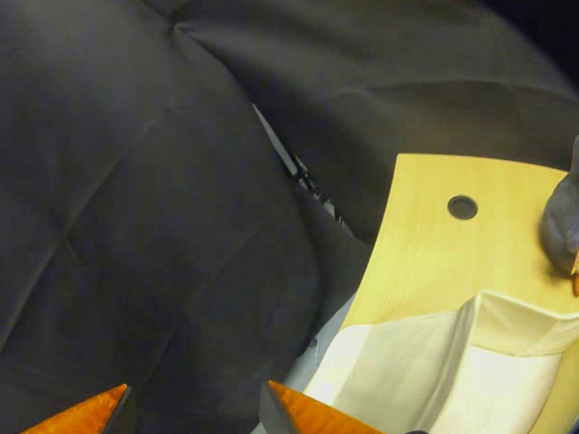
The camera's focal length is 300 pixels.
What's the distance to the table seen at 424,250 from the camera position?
18.0 in
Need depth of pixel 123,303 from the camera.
19.3 in
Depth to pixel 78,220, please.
16.5 in
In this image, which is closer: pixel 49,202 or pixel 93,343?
pixel 49,202
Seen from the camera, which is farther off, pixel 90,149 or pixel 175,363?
pixel 175,363
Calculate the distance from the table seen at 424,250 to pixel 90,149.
23.2 in
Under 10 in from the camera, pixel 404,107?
no
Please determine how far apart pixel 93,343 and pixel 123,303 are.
4.5 in
